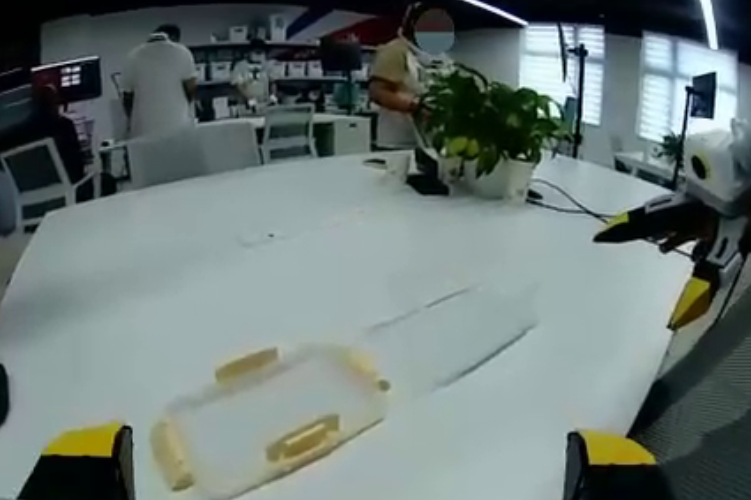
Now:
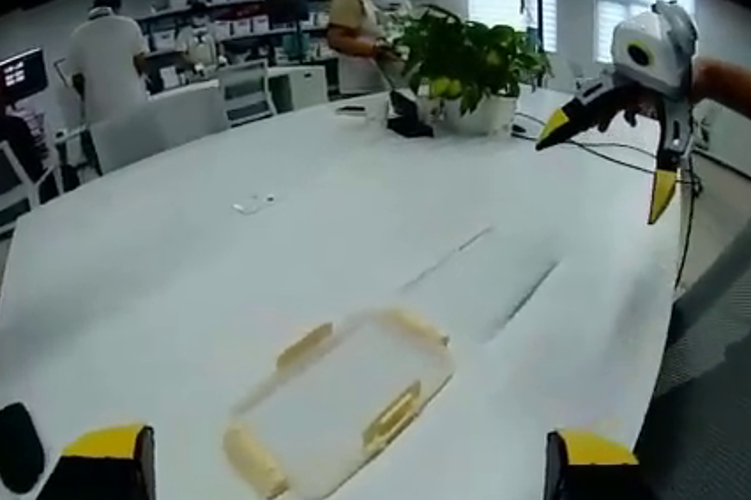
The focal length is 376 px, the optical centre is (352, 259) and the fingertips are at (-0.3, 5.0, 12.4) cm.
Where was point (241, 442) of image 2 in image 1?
[164, 434]
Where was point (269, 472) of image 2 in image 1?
[178, 464]
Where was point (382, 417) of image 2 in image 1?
[289, 439]
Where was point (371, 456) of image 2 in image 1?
[282, 474]
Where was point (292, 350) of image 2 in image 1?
[233, 366]
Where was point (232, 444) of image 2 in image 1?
[157, 434]
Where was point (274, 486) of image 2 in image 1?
[180, 478]
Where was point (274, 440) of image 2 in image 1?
[197, 440]
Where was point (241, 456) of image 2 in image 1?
[160, 446]
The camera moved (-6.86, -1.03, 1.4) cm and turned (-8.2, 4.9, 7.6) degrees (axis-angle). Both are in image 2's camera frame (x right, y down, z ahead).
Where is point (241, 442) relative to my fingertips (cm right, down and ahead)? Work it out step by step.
In image 1: (164, 434)
Lens distortion: too large to triangulate
Depth by eye ≈ 24.2 cm
Right of the camera ≈ -8.1 cm
Down from the camera ≈ 13.4 cm
Offset = (right, down, depth) - fingertips = (-8.1, 13.4, 24.2) - (-0.3, 5.0, 12.4) = (-7.8, 8.4, 11.8) cm
Would the fingertips close on that exact spot? no
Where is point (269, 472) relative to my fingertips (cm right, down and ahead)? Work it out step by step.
In image 1: (178, 464)
Lens distortion: too large to triangulate
Depth by eye ≈ 22.1 cm
Right of the camera ≈ -5.6 cm
Down from the camera ≈ 14.5 cm
Offset = (right, down, depth) - fingertips = (-5.6, 14.5, 22.1) - (-0.3, 5.0, 12.4) = (-5.3, 9.5, 9.7) cm
Would the fingertips close on that exact spot? no
